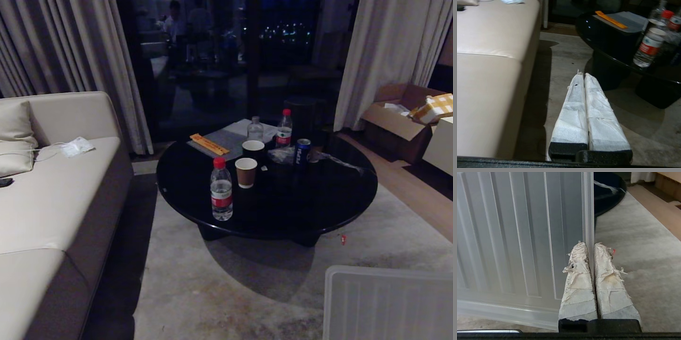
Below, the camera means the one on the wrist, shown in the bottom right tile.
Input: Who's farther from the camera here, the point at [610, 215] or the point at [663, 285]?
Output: Probably the point at [610, 215].
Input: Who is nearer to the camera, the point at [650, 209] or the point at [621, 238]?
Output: It's the point at [621, 238].
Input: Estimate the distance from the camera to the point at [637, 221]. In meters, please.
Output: Estimated at 1.32 m.
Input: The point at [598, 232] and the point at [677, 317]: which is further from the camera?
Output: The point at [598, 232] is the farther one.
